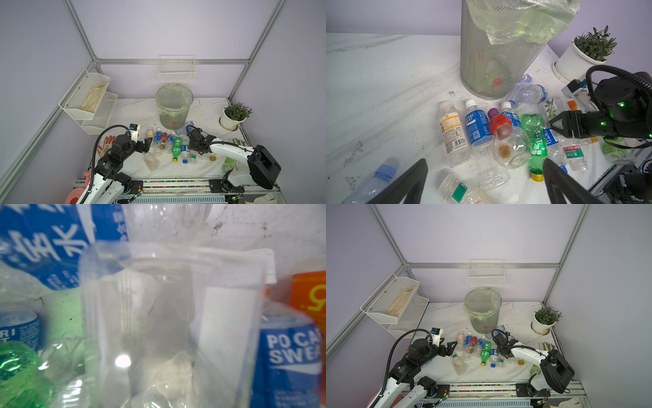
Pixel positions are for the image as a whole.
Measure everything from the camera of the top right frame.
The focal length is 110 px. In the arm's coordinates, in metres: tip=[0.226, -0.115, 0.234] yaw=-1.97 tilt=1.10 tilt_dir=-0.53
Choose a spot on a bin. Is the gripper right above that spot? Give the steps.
Bin: at (493, 61)
Spot straight below the gripper: (462, 180)
Offset right in the picture ~ 0.038 m
Offset up in the picture ~ 0.214 m
Picture right, in the arm's axes = (cos(yaw), sin(yaw)) = (cos(-1.97), sin(-1.97)) = (-0.389, -0.921)
Picture up, in the arm's axes = (-sin(yaw), cos(yaw)) = (0.921, -0.389)
Move = offset right * picture right + offset up * picture up = 0.038 * (-0.389, -0.921) + 0.214 * (0.921, -0.389) = (0.182, -0.118) m
Goal = tip + move = (0.226, -0.115) + (0.182, -0.118) = (0.408, -0.233) m
Length of the move = sqrt(0.182**2 + (-0.118)**2) = 0.217 m
Lined up (within 0.02 m)? 0.217 >= 0.02, so no
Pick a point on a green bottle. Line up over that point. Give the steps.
Green bottle: at (536, 137)
Spot straight below the gripper: (462, 180)
Offset right in the picture ~ 0.164 m
Offset up in the picture ~ 0.078 m
Picture right, in the arm's axes = (cos(yaw), sin(yaw)) = (cos(-1.97), sin(-1.97)) = (-0.389, -0.921)
Picture up, in the arm's axes = (-sin(yaw), cos(yaw)) = (0.921, -0.389)
Move = offset right * picture right + offset up * picture up = 0.164 * (-0.389, -0.921) + 0.078 * (0.921, -0.389) = (0.008, -0.181) m
Goal = tip + move = (0.226, -0.115) + (0.008, -0.181) = (0.234, -0.296) m
Length of the move = sqrt(0.008**2 + (-0.181)**2) = 0.181 m
Already lined up (within 0.02 m)? 0.181 >= 0.02, so no
